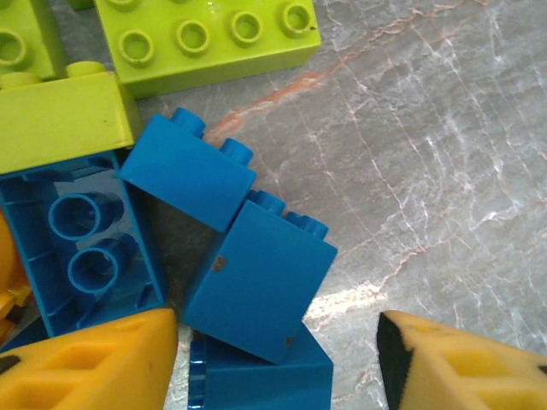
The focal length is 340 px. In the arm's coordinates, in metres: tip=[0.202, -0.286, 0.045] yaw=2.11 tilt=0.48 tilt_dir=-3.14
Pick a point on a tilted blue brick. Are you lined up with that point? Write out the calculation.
Tilted blue brick: at (256, 286)
Spot straight below the gripper: (273, 330)
Error right in the image ≈ -0.005 m
Error up in the image ≈ 0.013 m
Image right, in the arm's axes = (cos(yaw), sin(yaw)) = (cos(2.11), sin(2.11)) = (-0.513, 0.858)
Image up, in the arm's axes = (-sin(yaw), cos(yaw)) = (-0.858, -0.513)
Move = error right · image right + error up · image up = -0.005 · (-0.513, 0.858) + 0.013 · (-0.858, -0.513) = (-0.009, -0.011) m
Target = tip + move = (0.202, -0.286) + (-0.009, -0.011) = (0.193, -0.297) m
Length of the move = √((-0.009)² + (-0.011)²) = 0.014 m
Lined up (within 0.02 m)? 0.014 < 0.02, so yes
